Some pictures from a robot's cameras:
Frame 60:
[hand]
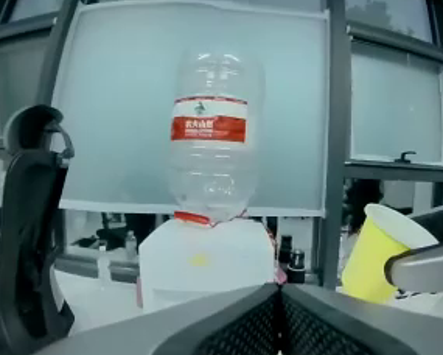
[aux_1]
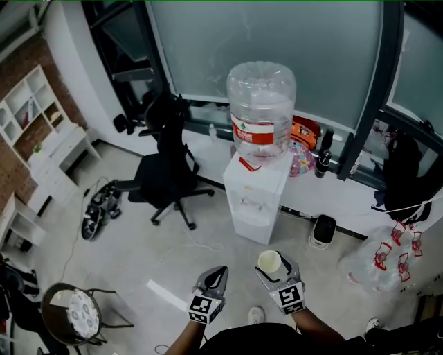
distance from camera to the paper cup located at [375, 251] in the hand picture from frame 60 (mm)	153
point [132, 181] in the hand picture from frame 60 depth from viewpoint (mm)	1219
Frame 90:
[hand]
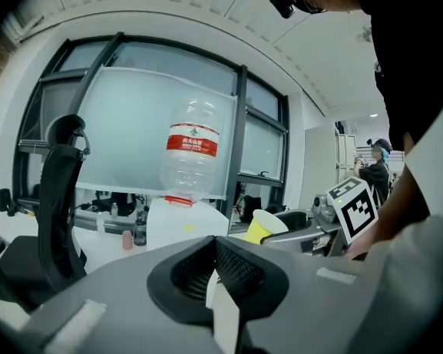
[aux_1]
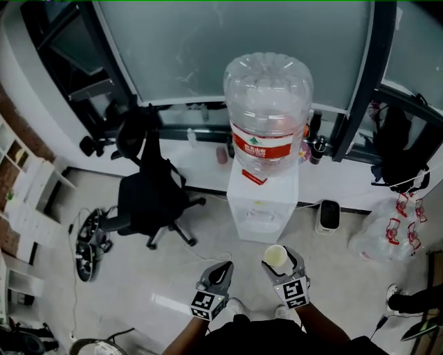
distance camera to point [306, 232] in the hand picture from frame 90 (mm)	141
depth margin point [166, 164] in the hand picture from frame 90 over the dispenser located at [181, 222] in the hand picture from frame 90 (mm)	78
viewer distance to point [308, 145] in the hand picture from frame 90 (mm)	1330
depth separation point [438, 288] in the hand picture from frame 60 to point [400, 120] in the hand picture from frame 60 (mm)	970
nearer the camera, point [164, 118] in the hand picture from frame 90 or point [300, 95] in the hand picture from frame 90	point [164, 118] in the hand picture from frame 90
